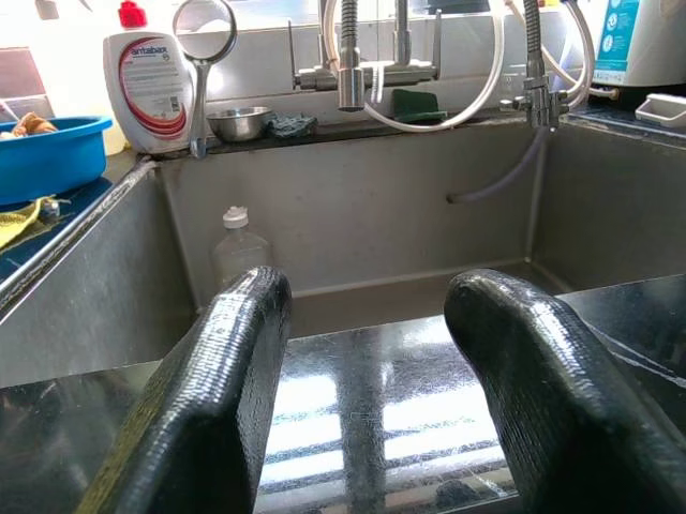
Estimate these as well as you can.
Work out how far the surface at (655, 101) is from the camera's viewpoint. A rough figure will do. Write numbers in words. Nineteen inches.
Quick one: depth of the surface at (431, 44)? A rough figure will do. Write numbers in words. Twenty-two inches.
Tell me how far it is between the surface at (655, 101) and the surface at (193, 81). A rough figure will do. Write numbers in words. Twenty-one inches.
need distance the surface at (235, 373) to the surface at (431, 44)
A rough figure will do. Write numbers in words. Twenty-three inches.
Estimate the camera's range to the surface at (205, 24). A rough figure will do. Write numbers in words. Twenty inches.
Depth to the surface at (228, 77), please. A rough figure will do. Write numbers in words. Twenty-two inches.
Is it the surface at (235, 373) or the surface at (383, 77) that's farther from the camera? The surface at (383, 77).
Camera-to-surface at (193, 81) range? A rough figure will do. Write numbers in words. Twenty inches.
